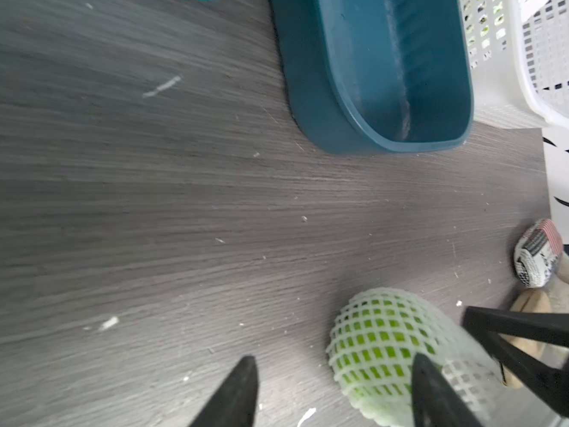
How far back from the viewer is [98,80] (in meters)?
0.16

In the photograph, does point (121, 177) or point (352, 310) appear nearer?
point (121, 177)

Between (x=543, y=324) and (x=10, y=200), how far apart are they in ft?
0.88

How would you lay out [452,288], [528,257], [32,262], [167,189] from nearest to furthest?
1. [32,262]
2. [167,189]
3. [452,288]
4. [528,257]

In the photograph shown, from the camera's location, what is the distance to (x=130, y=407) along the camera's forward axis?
0.500ft

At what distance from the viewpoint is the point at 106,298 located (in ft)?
0.50

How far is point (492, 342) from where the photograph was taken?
0.17m

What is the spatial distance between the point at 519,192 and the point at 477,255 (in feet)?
0.61

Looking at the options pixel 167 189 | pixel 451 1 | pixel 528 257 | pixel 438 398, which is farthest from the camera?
pixel 528 257

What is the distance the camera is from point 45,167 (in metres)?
0.14

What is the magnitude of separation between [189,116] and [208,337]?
119mm

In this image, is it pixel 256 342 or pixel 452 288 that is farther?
pixel 452 288

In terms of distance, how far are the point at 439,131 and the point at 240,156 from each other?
0.17 metres

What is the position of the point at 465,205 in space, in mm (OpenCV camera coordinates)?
(227, -9, 328)

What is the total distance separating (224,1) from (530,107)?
0.818 ft

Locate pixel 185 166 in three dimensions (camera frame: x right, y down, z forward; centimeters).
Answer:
(-5.4, -2.5, 17.3)

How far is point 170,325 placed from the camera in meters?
0.16

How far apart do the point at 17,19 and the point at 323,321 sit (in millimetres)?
221

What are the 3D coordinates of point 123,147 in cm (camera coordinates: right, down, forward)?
(-7.9, -3.2, 16.0)

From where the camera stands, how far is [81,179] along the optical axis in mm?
151

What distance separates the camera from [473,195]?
341 mm

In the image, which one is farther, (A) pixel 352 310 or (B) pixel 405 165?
(B) pixel 405 165

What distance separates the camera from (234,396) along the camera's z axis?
7.8 centimetres
